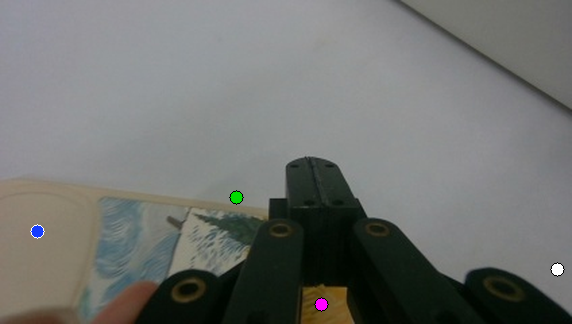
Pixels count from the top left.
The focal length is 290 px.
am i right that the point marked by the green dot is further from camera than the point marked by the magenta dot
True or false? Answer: true
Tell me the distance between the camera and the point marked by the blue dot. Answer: 12.9 centimeters
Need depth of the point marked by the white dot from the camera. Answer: 14.8 centimeters
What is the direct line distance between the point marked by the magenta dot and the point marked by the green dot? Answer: 6.6 centimeters
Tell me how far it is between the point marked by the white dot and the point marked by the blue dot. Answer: 25.0 centimeters
